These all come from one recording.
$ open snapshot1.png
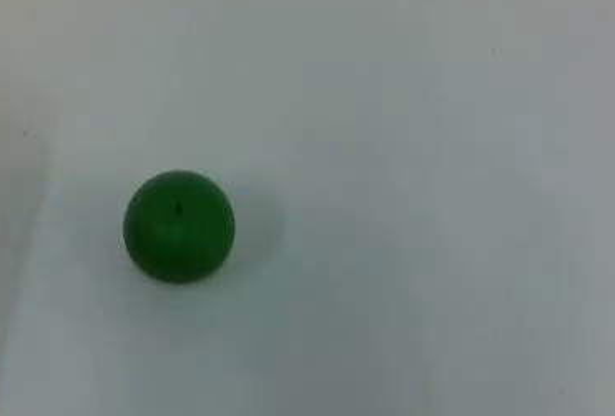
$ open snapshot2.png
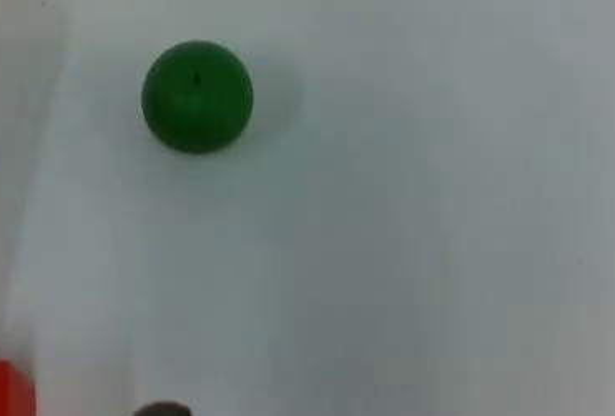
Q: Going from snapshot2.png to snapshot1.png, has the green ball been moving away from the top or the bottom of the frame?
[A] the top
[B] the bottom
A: A
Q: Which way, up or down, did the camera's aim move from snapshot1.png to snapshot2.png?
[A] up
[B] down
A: B
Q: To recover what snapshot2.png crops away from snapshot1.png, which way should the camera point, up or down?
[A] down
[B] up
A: B
